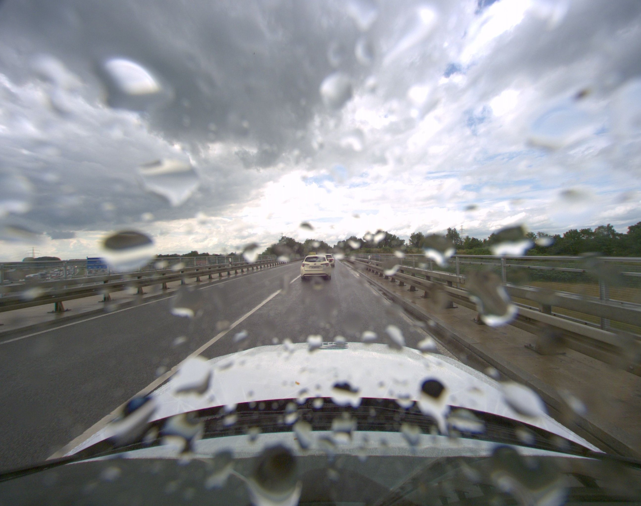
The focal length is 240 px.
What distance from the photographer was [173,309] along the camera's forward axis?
6.65 m

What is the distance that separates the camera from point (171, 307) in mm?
7066

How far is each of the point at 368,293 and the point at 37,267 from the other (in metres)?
11.9

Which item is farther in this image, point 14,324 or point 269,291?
point 269,291

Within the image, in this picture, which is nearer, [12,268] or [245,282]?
[12,268]

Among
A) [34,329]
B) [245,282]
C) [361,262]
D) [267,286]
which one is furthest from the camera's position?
[361,262]

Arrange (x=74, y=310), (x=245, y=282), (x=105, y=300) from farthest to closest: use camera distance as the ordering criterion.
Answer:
1. (x=245, y=282)
2. (x=105, y=300)
3. (x=74, y=310)

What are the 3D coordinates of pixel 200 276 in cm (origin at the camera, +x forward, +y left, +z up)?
(1270, 657, -130)

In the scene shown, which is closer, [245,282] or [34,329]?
[34,329]

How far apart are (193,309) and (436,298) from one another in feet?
22.8

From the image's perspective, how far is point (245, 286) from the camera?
1131cm

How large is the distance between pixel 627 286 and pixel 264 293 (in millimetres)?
108353

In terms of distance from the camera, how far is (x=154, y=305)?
7.26 m

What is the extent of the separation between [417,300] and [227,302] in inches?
233

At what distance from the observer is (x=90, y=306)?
23.0ft

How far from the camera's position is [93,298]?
8423mm

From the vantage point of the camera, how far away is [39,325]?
5240 millimetres

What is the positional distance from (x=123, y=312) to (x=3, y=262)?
5202 mm

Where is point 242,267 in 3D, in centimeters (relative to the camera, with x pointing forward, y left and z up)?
(1914, 657, -124)

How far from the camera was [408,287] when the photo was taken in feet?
30.9

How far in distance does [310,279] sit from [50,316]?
33.1ft

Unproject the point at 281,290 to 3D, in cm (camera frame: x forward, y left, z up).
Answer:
(993, 180, -160)

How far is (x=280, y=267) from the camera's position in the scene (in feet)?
91.2
